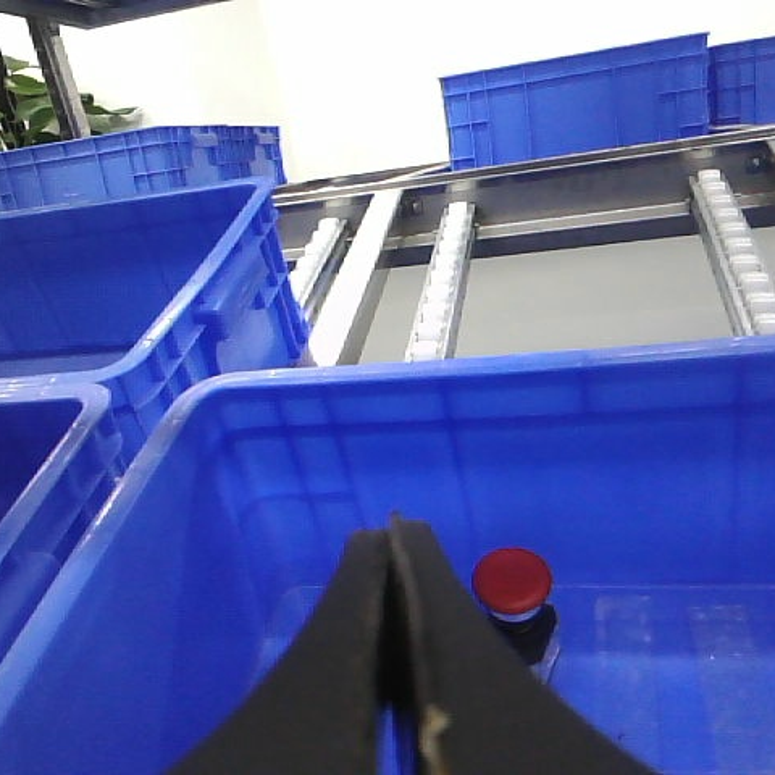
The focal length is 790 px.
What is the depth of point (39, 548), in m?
0.381
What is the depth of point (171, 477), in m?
0.400
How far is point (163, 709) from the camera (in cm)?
37.4
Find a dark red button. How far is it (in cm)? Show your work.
Location: (511, 577)
Edges: (472, 581), (551, 581)
Size in pixels = 551 - 472 = 79 px
Physical size ≈ 3.9 cm
Distance from the camera = focal length × physical size / size in pixels = 790 × 3.9 / 79 = 39.0 cm
